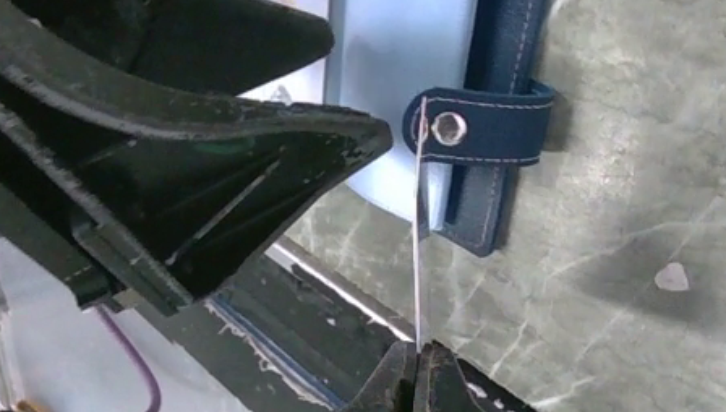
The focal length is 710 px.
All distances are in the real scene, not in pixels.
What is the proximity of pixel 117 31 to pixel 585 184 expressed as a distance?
144 mm

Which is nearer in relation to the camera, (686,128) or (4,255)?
(686,128)

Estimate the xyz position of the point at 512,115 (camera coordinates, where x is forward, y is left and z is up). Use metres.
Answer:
(0.200, -0.043, 0.026)

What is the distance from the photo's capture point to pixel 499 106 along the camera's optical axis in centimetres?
19.8

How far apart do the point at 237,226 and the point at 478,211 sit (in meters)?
0.079

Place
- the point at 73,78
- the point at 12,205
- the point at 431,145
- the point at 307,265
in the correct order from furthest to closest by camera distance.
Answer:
1. the point at 307,265
2. the point at 431,145
3. the point at 12,205
4. the point at 73,78

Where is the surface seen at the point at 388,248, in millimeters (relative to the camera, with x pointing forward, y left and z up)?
(287, -11, -18)

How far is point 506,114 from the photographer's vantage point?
19.9cm

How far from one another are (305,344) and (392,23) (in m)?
0.176

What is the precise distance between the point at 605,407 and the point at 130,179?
6.26 inches

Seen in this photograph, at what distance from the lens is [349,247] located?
307 millimetres

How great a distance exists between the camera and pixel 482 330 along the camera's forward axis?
256 millimetres

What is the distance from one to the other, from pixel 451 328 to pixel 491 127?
9.9 centimetres

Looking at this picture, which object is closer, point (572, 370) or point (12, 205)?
point (12, 205)

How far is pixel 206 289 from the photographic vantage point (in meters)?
0.214

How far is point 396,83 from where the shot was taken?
242 mm

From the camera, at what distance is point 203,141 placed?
0.188 meters

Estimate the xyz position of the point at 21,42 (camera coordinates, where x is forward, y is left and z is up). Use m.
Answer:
(0.142, 0.063, 0.030)

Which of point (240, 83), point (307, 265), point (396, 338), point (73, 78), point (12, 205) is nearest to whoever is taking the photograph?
point (73, 78)

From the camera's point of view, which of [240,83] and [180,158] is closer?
[180,158]

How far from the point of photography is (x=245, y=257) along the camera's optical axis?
22.0cm

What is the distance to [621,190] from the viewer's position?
0.199 meters

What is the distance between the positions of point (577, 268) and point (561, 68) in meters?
0.062
